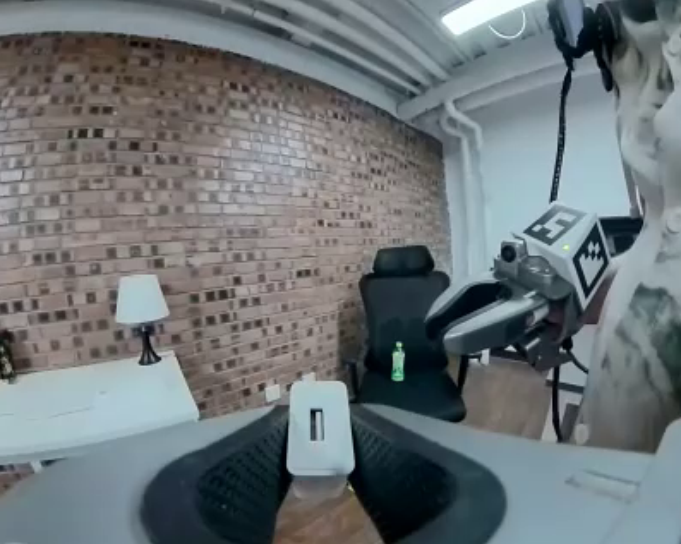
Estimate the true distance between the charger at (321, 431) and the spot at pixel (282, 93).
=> Best guess: 170.1 cm.
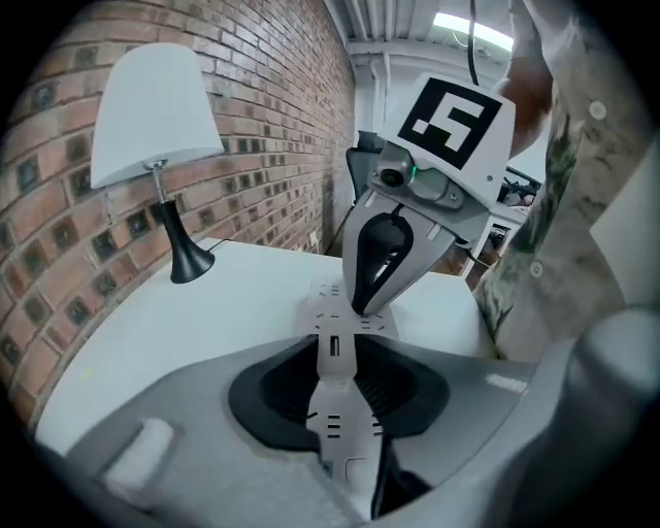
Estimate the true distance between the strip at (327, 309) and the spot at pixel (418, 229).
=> Best guess: 11.1 cm.
